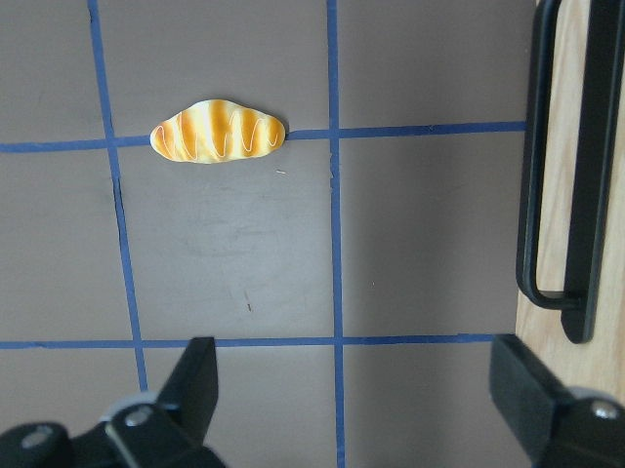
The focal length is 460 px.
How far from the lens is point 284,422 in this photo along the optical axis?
0.568m

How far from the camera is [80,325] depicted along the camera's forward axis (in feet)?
1.788

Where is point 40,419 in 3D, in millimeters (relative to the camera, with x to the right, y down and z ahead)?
(-358, 240, 581)

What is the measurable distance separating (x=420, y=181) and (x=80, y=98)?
1.211ft

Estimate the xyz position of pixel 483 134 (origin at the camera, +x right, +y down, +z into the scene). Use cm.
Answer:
(16.9, -10.2, 47.4)

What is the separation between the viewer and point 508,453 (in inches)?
22.32

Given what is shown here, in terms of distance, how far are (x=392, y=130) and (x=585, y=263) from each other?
250mm

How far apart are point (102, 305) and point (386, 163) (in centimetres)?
36.8

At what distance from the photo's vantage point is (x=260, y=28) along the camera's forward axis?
45.5cm

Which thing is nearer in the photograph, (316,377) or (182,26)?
(182,26)

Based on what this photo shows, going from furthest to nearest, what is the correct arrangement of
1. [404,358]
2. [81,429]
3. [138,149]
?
[81,429], [404,358], [138,149]

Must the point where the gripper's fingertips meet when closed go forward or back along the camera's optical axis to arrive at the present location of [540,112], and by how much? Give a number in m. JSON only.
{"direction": "forward", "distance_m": 0.139}

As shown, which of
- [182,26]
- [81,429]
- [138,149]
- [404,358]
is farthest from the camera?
[81,429]

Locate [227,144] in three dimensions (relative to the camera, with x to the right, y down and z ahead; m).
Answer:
(-0.093, -0.087, 0.453)

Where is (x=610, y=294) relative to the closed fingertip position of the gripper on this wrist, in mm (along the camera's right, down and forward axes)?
(163, -1, 115)

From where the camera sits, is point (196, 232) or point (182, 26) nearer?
point (182, 26)

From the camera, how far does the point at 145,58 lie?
0.466 m

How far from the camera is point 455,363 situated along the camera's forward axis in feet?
1.768

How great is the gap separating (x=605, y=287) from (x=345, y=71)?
309 mm

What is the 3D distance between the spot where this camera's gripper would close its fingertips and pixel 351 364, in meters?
0.404

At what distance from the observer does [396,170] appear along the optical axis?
1.594 ft

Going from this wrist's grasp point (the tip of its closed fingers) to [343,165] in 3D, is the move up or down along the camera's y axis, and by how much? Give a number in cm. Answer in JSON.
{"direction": "up", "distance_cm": 11.0}

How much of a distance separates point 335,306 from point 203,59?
0.989ft

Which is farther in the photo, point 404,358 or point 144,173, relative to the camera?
point 404,358

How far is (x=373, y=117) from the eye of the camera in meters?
0.473

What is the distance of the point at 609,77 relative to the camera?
23.6 cm

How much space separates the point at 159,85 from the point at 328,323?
0.318 m
